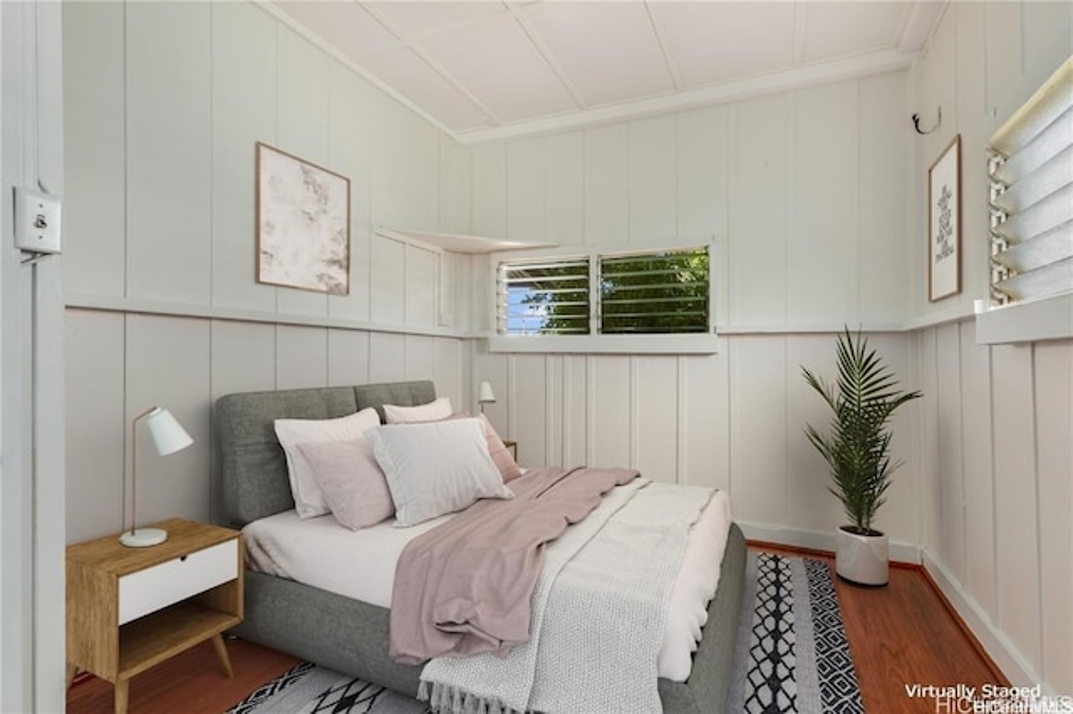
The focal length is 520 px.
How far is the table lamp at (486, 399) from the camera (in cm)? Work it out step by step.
Opposite edges: (487, 380), (484, 414)
True size ≈ 24.3 cm
Size in pixels = √((487 − 484)² + (414 − 380)²) = 34 px
Distance = focal length × true size / size in pixels = 520 × 24.3 / 34 = 371.6 cm
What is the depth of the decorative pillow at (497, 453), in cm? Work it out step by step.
Opposite edges: (479, 413), (514, 479)
True size ≈ 40.4 cm
Size in pixels = √((514 − 479)² + (479 − 413)²) = 75 px
Distance = focal length × true size / size in pixels = 520 × 40.4 / 75 = 280.1 cm
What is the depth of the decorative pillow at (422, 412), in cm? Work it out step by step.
Opposite edges: (384, 416), (452, 407)
True size ≈ 38.2 cm
Size in pixels = √((452 − 384)² + (416 − 407)²) = 69 px
Distance = focal length × true size / size in pixels = 520 × 38.2 / 69 = 287.9 cm
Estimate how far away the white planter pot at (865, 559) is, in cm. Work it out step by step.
Opposite edges: (869, 529), (869, 586)
True size ≈ 29.7 cm
Size in pixels = 586 − 529 = 57 px
Distance = focal length × true size / size in pixels = 520 × 29.7 / 57 = 270.9 cm
